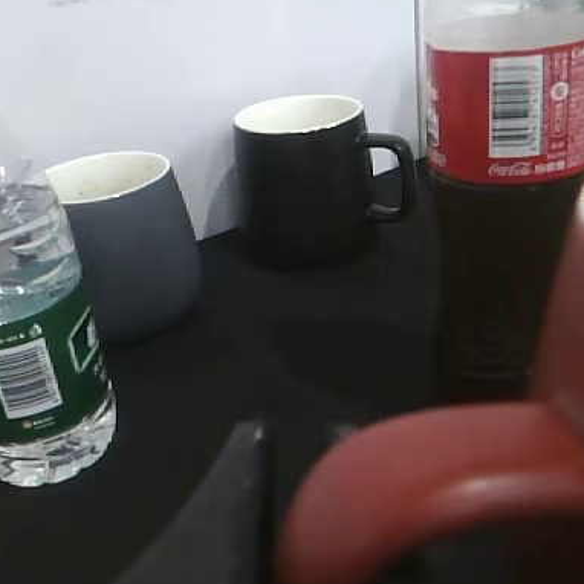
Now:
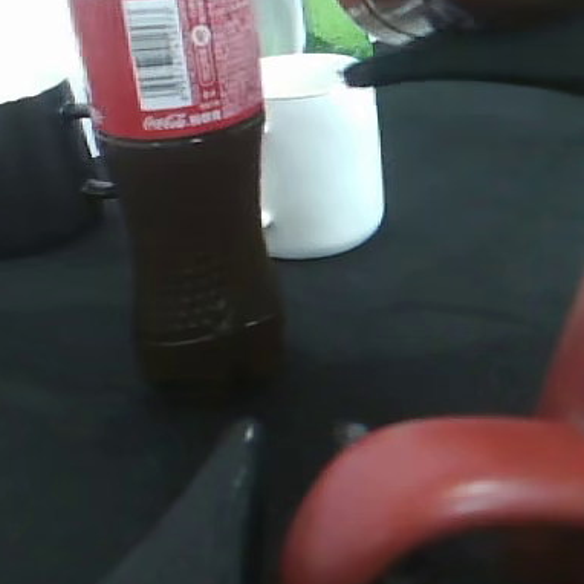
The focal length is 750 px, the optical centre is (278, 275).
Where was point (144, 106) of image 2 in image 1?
[492, 154]
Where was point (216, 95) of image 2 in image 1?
[563, 146]
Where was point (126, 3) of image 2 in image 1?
[494, 61]
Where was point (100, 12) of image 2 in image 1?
[466, 68]
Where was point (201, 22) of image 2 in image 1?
[562, 78]
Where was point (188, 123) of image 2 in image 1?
[533, 171]
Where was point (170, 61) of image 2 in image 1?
[526, 114]
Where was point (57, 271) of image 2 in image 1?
[341, 287]
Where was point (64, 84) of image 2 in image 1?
[361, 116]
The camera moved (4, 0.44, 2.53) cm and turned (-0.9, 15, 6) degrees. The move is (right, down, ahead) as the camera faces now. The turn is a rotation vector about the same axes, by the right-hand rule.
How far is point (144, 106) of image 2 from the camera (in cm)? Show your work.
Same point in image 1: (492, 154)
Lens distortion: small
With the camera's turn undone = (492, 154) rotated by (0.9, -15, -6) degrees = (277, 136)
Parallax in x = 277 - 144 = 133 px
Pixels from centre = 277 - 278 = -1 px
Depth = (focal length * move right - pixels from centre * move ahead) / parallax = (750 * 4 - (-1) * 2.53) / 133 = (3000 - (-2.53)) / 133 = 3002.53 / 133 = 22.6 cm
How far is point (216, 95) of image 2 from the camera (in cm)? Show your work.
Same point in image 1: (563, 146)
Lens distortion: small
With the camera's turn undone = (563, 146) rotated by (0.9, -15, -6) degrees = (341, 124)
Parallax in x = 341 - 216 = 125 px
Pixels from centre = 341 - 278 = 63 px
Depth = (focal length * move right - pixels from centre * move ahead) / parallax = (750 * 4 - 63 * 2.53) / 125 = (3000 - 159.39) / 125 = 2840.61 / 125 = 22.7 cm
